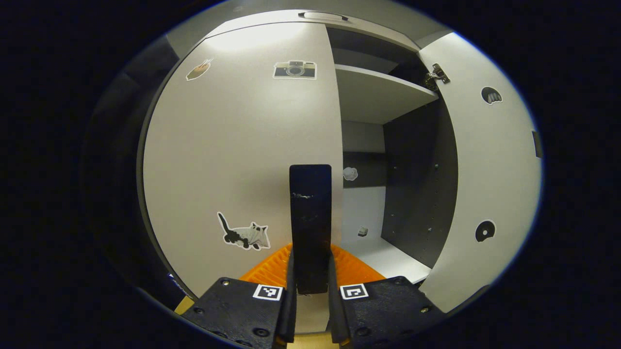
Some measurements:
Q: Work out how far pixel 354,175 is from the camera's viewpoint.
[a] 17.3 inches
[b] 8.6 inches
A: a
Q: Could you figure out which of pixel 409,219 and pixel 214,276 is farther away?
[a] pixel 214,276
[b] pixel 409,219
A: b
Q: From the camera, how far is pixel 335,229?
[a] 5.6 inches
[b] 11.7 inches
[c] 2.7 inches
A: a
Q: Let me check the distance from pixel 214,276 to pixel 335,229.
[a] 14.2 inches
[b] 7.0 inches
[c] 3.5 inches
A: b
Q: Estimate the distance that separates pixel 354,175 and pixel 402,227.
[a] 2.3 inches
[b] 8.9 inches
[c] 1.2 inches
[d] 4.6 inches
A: b
